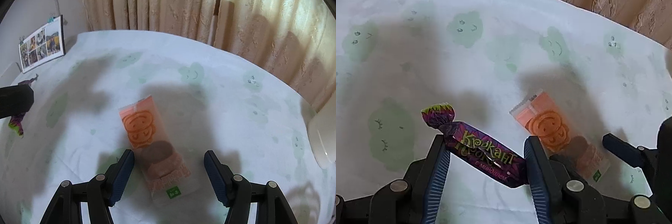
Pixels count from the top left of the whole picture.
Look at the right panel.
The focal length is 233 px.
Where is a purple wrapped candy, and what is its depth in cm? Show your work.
Position in the image: (485, 153)
Opposite edges: (465, 161), (484, 133)
Apparent size = √((484 - 465)² + (161 - 133)²) = 34 px
Actual size ≈ 1.7 cm
Distance from the camera = focal length · actual size / apparent size = 233 · 1.7 / 34 = 11.6 cm
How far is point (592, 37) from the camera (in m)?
0.339
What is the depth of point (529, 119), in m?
0.231
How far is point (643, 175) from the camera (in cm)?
22.4
